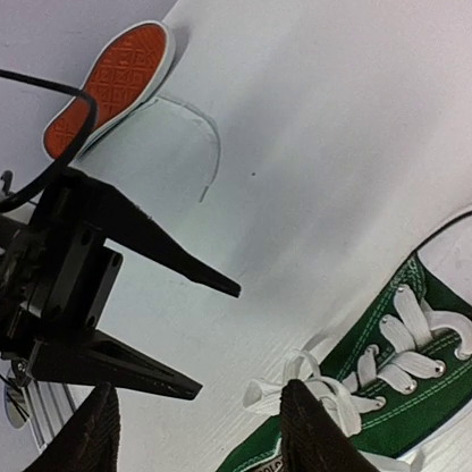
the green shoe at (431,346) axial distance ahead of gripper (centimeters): 5.1
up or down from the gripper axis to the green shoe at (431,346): down
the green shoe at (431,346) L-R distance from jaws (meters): right by 0.113
